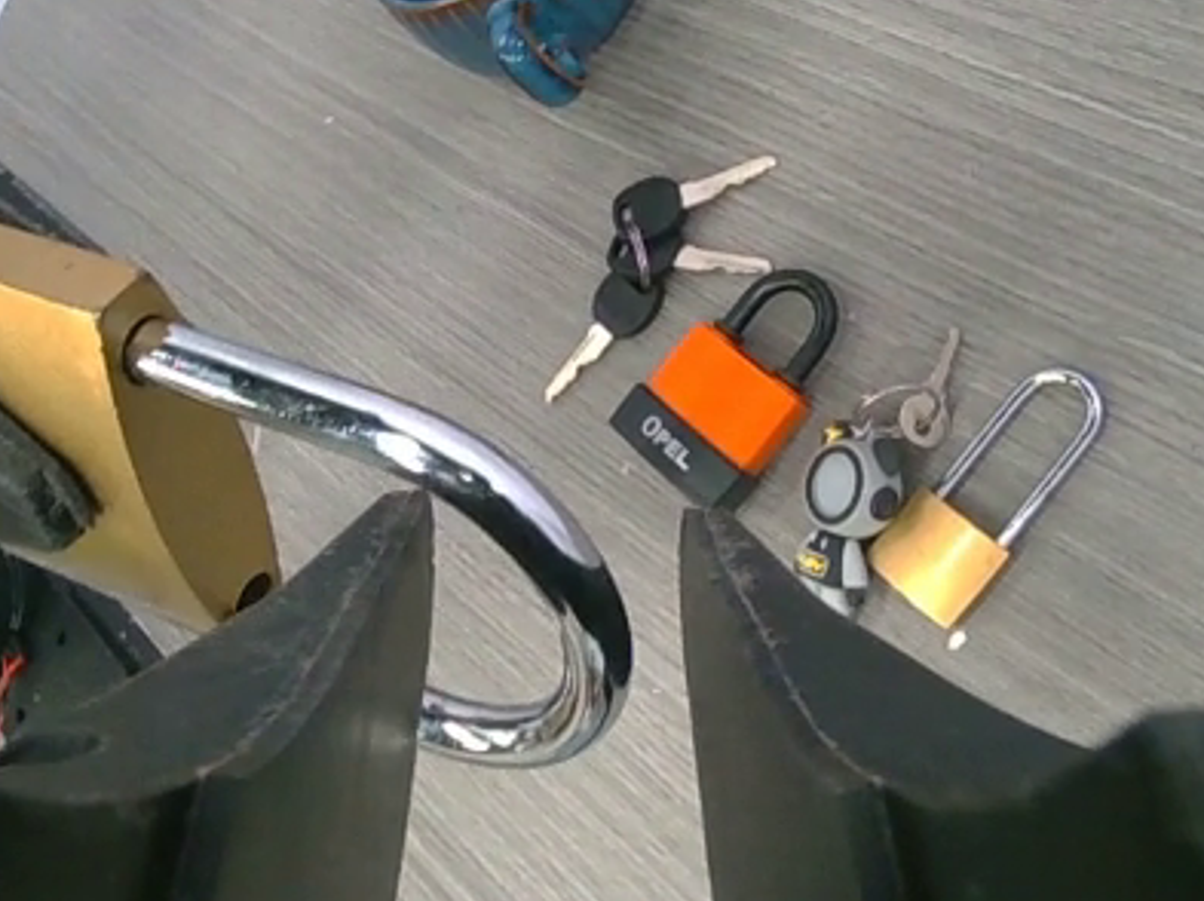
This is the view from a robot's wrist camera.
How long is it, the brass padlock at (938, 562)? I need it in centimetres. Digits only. 7.3
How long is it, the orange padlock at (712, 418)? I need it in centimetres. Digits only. 7.0
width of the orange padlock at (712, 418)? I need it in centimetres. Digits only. 4.2
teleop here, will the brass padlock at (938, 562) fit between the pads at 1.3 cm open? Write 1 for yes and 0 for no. 0
